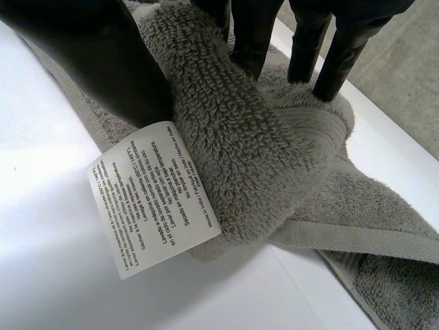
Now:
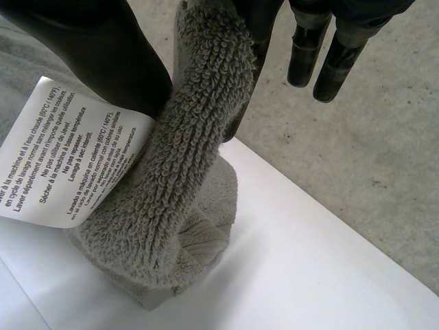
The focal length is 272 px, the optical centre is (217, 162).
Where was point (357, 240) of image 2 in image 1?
out of view
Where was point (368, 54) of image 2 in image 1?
out of view
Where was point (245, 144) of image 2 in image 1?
[398, 123]
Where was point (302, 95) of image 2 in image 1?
out of view
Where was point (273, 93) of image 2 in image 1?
out of view
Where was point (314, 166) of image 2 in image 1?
out of view
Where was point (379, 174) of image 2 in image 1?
out of view
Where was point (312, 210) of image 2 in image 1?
out of view
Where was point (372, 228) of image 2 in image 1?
out of view
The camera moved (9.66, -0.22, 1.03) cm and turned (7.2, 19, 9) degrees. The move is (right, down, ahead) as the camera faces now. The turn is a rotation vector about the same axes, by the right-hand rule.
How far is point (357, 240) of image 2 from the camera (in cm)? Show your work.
Same point in image 1: out of view, so can't triangulate
Depth ≈ 54.0 cm
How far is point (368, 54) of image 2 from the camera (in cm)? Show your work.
Same point in image 1: out of view, so can't triangulate
Depth ≈ 52.3 cm
